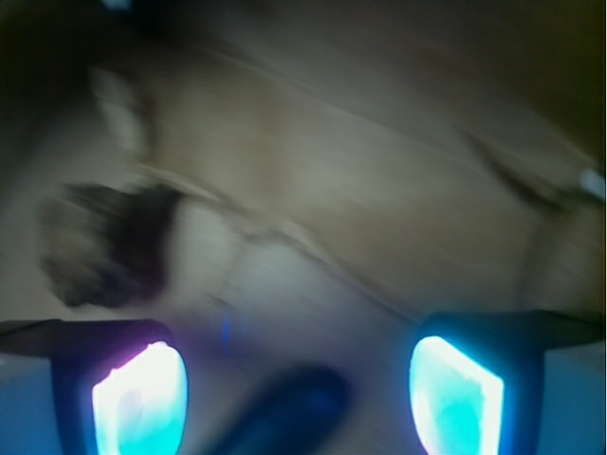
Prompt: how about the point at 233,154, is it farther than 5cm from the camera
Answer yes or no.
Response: yes

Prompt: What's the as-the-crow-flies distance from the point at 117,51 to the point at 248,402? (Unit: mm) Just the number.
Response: 128

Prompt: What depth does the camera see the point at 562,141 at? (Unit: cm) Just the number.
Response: 8.4

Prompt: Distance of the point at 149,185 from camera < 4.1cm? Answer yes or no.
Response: no

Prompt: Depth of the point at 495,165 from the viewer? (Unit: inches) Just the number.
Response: 4.0

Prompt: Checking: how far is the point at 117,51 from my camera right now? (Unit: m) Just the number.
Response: 0.107

